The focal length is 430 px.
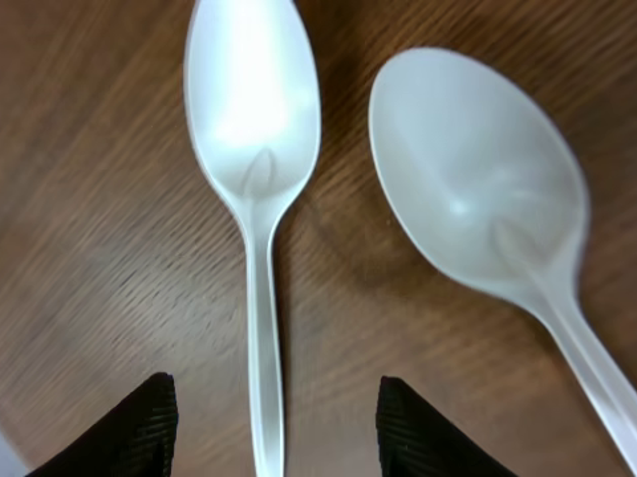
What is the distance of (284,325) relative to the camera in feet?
0.436

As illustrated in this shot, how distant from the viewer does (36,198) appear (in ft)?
0.490

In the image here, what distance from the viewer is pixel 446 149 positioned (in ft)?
0.328

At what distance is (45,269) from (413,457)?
14.8 cm

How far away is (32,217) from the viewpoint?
152mm

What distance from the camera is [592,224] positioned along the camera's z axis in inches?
4.13

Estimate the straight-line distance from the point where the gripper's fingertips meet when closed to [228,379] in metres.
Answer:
0.054

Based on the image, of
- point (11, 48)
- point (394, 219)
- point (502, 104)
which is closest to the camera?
point (502, 104)

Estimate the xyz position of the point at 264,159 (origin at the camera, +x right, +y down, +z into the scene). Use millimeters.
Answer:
(-14, -21, 113)

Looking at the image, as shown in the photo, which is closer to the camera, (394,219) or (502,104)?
(502,104)

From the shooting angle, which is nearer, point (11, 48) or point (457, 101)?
point (457, 101)

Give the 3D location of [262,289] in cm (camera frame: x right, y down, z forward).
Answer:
(-1.7, 1.5, 12.8)

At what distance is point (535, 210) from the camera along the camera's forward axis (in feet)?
0.332

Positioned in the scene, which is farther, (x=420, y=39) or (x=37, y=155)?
(x=37, y=155)

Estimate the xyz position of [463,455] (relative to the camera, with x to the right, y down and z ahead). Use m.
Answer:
(0.020, 0.031, 0.063)

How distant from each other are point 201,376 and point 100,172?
78 millimetres

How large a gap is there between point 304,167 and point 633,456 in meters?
0.108

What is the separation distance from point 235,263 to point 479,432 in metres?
0.084

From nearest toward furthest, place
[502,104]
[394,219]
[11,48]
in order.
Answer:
[502,104] → [394,219] → [11,48]

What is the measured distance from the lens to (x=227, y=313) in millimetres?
137

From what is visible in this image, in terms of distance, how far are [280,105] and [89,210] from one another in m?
0.083

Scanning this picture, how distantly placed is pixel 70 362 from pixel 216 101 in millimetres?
124

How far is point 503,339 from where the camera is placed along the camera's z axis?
116mm

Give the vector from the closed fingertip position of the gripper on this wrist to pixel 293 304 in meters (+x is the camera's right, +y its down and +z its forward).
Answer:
(0.002, -0.015, 0.036)

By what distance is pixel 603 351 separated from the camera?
11.0 centimetres

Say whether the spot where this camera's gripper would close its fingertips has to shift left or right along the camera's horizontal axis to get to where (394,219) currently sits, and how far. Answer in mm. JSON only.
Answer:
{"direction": "right", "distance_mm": 30}

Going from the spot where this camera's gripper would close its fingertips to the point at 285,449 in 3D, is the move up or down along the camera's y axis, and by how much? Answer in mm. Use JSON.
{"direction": "down", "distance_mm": 36}
